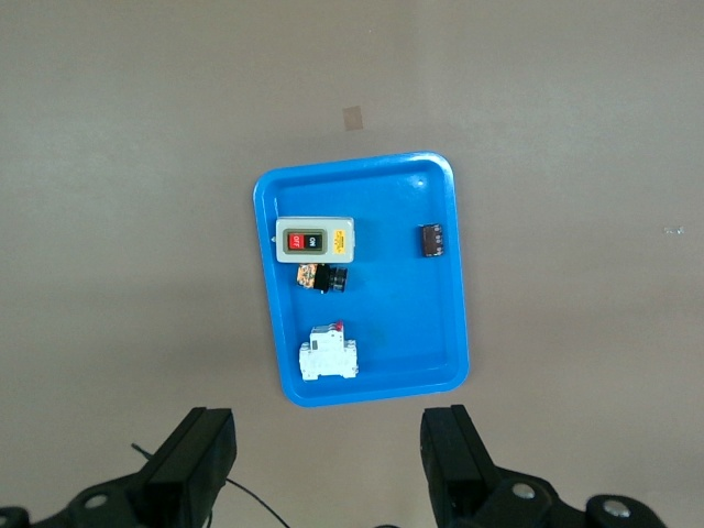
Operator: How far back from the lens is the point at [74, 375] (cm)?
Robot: 62.6cm
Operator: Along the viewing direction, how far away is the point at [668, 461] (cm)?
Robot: 65.6cm
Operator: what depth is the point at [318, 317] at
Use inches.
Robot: 24.2in
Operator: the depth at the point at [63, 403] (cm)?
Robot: 63.3cm
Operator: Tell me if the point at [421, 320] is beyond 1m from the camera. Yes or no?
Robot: no
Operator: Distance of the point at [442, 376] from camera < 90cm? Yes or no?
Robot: yes
